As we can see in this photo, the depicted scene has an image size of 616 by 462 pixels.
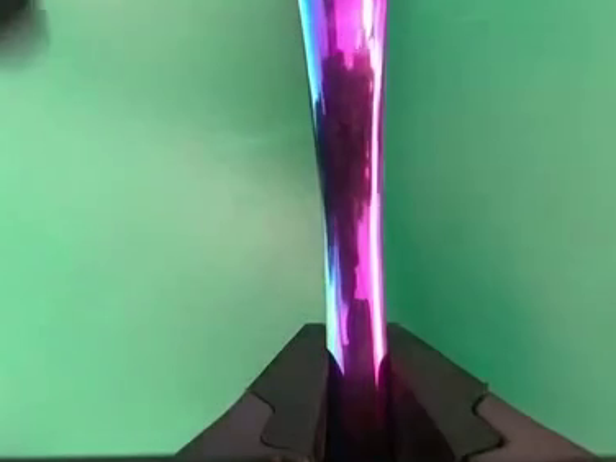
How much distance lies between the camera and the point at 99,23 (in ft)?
0.407

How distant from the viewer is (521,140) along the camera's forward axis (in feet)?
0.337

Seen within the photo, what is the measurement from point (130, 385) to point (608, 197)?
0.107 metres

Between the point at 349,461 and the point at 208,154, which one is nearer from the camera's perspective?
the point at 349,461

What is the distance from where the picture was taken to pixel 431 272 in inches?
4.15

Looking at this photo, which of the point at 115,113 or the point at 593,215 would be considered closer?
the point at 593,215

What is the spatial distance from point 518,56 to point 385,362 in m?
0.065

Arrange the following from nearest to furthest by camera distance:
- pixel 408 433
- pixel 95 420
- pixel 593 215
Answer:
pixel 408 433 < pixel 593 215 < pixel 95 420

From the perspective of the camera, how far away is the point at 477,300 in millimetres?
103

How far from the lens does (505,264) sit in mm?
102

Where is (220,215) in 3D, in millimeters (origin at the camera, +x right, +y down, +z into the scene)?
(-19, -3, 116)

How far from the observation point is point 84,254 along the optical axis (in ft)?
0.403

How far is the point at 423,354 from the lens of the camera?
0.086 metres

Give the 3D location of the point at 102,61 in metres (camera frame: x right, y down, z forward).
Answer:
(-0.047, -0.039, 0.124)

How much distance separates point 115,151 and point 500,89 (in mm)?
84

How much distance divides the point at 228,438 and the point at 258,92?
0.077 metres

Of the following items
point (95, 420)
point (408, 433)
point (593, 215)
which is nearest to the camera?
point (408, 433)

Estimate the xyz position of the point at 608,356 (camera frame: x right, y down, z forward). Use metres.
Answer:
(0.056, 0.024, 0.097)

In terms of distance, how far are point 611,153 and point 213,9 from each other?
0.087 m

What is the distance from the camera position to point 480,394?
0.238ft

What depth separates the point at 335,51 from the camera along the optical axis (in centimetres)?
8.2

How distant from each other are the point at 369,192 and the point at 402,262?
0.028 metres
